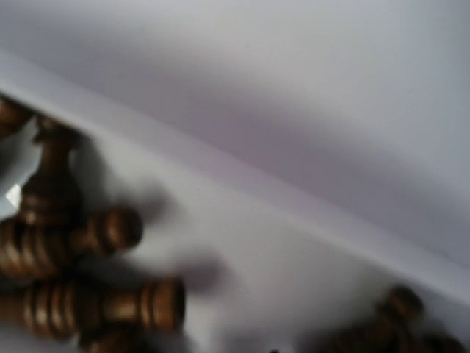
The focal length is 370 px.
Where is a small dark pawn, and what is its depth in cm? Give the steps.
Location: (51, 195)
Edges: (47, 226), (65, 126)
Span in the image = sqrt((65 - 47)**2 + (226 - 126)**2) = 102 px
Physical span ~ 2.3 cm
Depth = focal length * physical span / span in the image = 370 * 2.3 / 102 = 8.3 cm
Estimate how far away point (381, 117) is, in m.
0.087
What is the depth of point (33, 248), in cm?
8.0
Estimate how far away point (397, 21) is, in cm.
8.2
